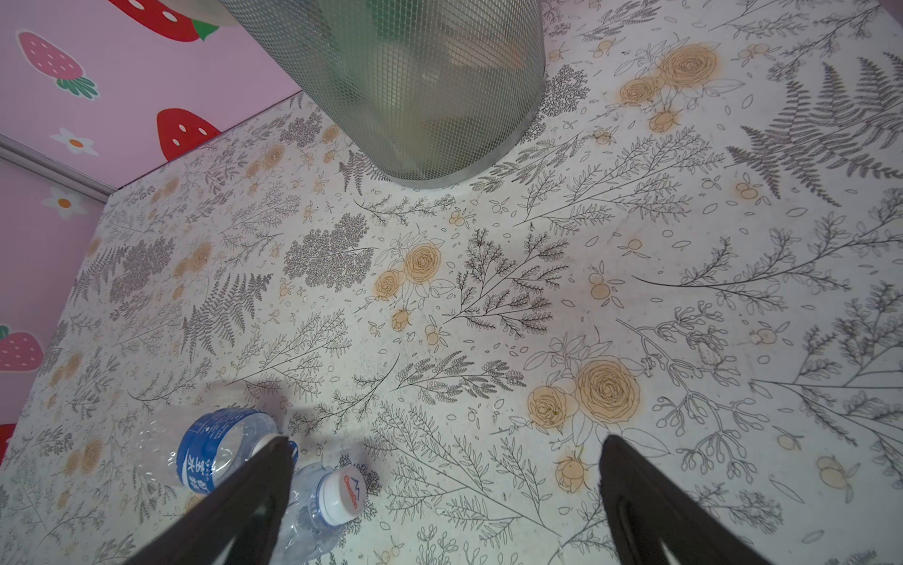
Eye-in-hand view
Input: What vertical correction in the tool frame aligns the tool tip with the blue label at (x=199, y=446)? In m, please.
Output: Down: 0.140 metres.
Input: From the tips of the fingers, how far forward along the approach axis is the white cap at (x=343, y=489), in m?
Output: 0.075 metres.
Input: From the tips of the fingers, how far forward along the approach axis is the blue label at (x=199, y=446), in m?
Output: 0.107 metres.
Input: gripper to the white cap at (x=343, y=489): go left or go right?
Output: Left.
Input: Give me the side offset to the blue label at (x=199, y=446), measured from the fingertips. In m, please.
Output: Left: 0.201 metres.
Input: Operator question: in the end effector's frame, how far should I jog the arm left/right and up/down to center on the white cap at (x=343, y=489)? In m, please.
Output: Left: 0.074 metres, down: 0.137 metres.
